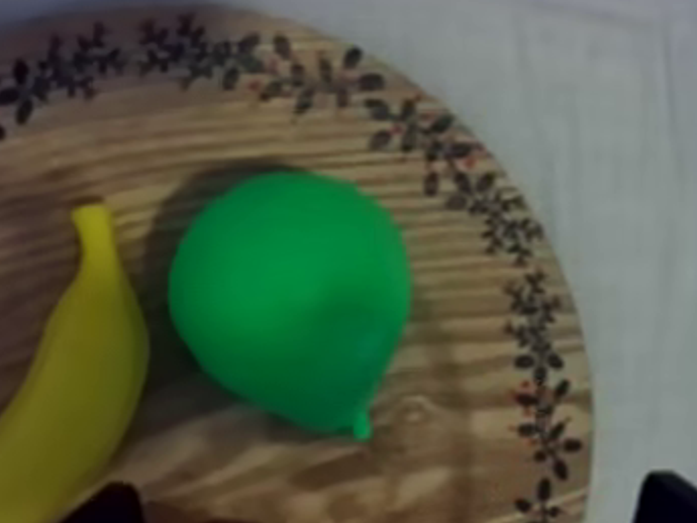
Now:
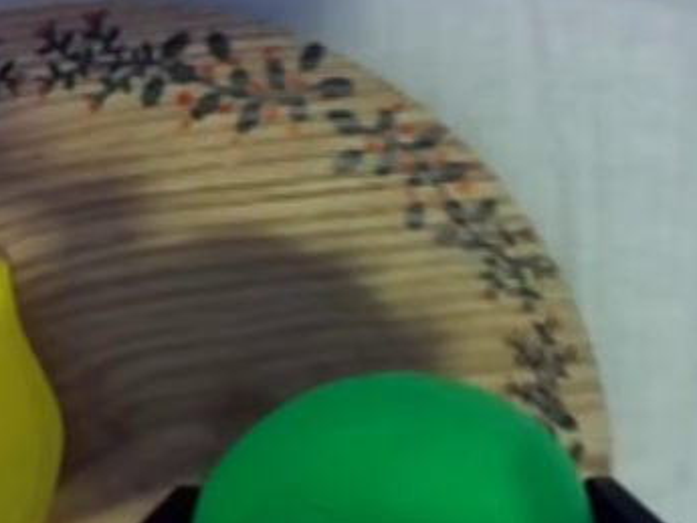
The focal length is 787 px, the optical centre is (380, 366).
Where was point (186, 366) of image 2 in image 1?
hidden
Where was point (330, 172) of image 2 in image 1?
[366, 148]
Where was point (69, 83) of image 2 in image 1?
[163, 68]
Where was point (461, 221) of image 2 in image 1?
[467, 190]
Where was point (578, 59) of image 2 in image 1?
[557, 69]
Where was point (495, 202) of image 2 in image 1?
[493, 176]
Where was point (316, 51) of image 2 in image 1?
[356, 53]
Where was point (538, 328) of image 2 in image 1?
[529, 279]
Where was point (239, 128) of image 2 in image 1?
[296, 110]
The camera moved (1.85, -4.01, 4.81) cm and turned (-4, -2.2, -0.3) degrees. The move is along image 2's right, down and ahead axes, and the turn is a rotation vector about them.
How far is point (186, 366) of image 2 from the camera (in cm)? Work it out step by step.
Same point in image 1: hidden, so can't triangulate
Depth ~ 21.0 cm
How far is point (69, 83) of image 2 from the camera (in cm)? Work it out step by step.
Same point in image 1: (163, 68)
Lens distortion: too large to triangulate
Depth ~ 17.7 cm
